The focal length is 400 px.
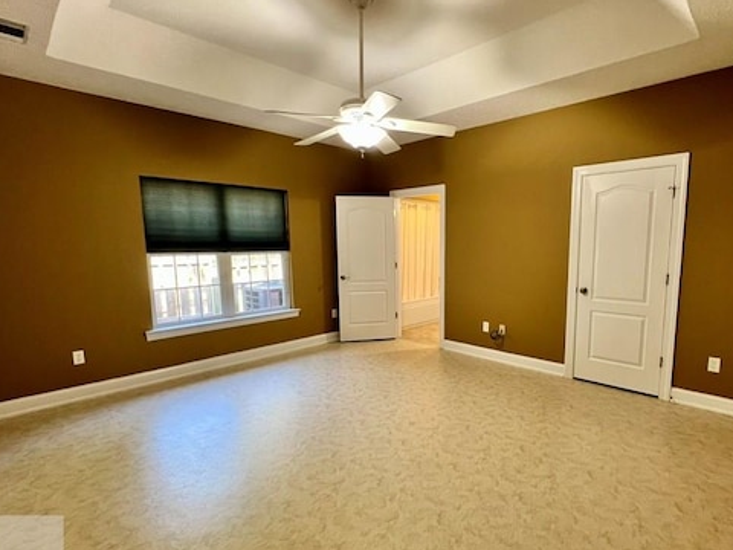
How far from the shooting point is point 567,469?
87.0 inches

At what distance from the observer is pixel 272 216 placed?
4.92 meters

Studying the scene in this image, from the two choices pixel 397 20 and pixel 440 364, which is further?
pixel 440 364

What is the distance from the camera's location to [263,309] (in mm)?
4978

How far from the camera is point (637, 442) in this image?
8.00 feet

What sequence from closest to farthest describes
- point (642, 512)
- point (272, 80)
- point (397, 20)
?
point (642, 512), point (397, 20), point (272, 80)

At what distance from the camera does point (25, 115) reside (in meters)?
3.42

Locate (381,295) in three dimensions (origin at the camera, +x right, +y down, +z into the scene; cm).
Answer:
(23, 29, 545)

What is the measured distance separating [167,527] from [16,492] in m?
1.00

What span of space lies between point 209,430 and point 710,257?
3988 millimetres

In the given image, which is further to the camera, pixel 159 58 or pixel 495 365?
pixel 495 365

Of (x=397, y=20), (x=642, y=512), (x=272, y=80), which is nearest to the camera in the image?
(x=642, y=512)

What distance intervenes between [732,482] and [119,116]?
5.19m

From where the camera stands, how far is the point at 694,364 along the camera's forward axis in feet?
9.54

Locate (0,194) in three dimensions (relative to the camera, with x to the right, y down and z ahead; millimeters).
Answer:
(-2695, -591, 3374)

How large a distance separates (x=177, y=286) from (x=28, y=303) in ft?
3.77

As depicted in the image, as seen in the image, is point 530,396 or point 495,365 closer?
point 530,396

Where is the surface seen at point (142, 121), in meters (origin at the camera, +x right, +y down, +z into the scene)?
(-1.97, -1.38, 3.93)

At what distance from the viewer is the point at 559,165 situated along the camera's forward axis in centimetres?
367

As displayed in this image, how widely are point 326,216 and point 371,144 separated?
7.93 feet

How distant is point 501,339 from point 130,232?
3.81 m

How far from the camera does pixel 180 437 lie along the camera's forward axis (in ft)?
9.60

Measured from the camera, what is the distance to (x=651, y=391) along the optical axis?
3.13m
